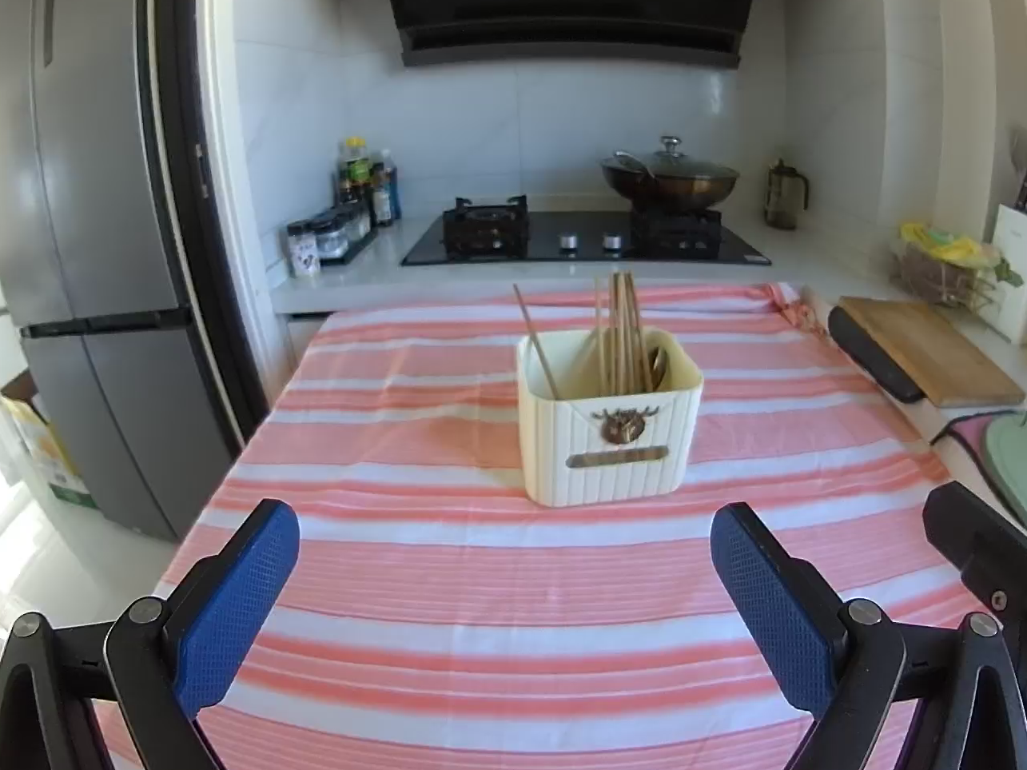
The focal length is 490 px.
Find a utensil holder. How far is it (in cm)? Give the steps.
Pixel: (592, 447)
Edges: (518, 421), (696, 412)
Size in the image = √((696 - 518)² + (421 - 412)²) = 178 px
Real size ≈ 15.8 cm
Depth = focal length × real size / size in the image = 490 × 15.8 / 178 = 43.5 cm
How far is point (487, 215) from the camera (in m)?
1.085
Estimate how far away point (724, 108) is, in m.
1.143
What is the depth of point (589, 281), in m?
0.827
